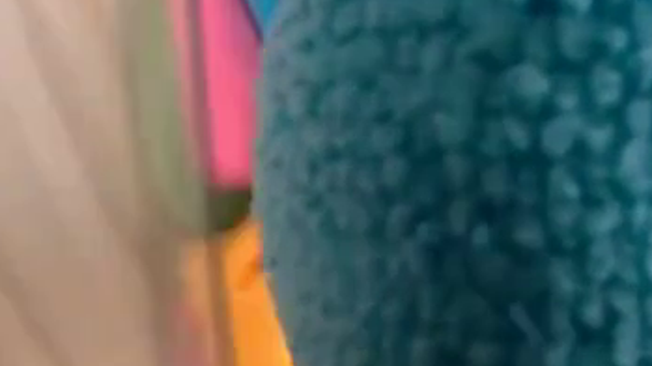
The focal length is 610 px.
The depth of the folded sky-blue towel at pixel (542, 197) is 5.1 centimeters.
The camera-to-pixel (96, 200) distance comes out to 22.1 centimeters.
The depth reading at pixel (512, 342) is 5.1 centimeters.
